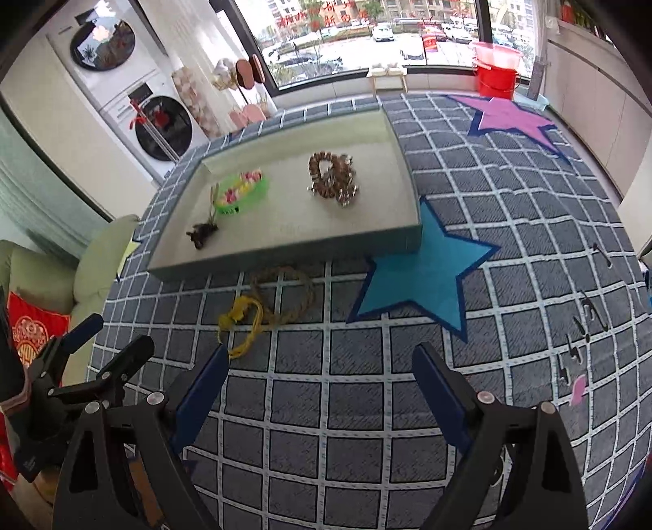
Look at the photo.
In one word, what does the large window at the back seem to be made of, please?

Glass

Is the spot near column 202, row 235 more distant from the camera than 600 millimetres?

no

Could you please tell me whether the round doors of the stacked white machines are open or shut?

They look shut

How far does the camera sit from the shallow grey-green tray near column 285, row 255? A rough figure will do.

203 millimetres

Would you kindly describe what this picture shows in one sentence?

Black robotic grippers face a grey checked surface with star shapes, where a shallow tray holds a beaded brown item and a green ring-shaped item, with a yellow and brown cord-like loop nearby and a window and stacked white machines behind.

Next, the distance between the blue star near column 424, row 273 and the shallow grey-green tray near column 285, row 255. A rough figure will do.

112 millimetres

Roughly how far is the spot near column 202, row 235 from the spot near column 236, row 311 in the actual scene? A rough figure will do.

118 millimetres

